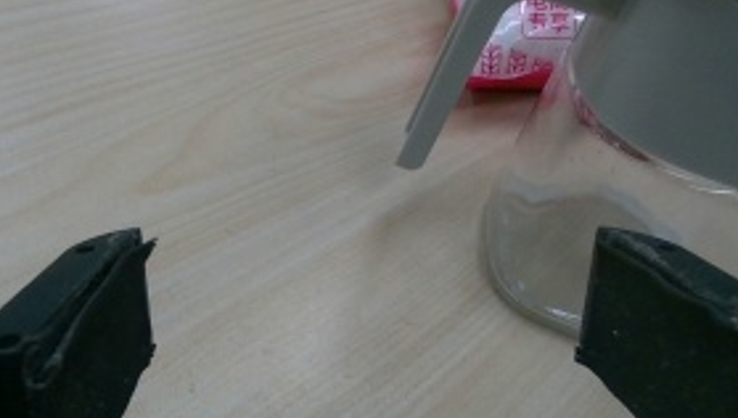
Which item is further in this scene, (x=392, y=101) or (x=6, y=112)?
(x=392, y=101)

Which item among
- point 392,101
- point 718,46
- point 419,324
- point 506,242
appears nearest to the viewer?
point 718,46

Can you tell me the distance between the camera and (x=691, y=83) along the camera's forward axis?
0.412 feet

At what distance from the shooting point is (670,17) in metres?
0.124

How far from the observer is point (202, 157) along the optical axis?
0.200m

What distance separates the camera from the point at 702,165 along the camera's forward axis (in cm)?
13.4

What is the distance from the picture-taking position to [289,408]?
0.143m

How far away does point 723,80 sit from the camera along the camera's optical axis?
0.122m

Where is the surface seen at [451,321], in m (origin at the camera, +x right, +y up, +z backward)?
(0.024, -0.034, -0.177)

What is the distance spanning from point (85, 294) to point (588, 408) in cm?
14.5

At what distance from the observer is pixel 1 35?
22.0cm

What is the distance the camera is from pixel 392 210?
0.205 meters

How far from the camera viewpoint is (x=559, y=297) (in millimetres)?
192

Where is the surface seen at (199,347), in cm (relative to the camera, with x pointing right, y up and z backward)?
(-4.5, -3.7, -14.9)

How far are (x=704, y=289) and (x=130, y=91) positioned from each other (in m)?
0.201

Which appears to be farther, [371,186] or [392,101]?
[392,101]

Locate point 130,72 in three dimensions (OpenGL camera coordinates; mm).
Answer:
(-96, 55, -225)

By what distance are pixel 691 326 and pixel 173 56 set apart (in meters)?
0.219

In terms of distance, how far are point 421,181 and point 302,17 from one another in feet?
0.404

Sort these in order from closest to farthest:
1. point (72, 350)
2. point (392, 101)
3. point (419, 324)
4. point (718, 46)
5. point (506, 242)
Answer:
point (72, 350)
point (718, 46)
point (419, 324)
point (506, 242)
point (392, 101)

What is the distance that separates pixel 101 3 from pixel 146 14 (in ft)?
0.068

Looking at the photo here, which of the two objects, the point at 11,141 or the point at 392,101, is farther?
the point at 392,101

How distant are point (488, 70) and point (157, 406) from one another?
18.8cm
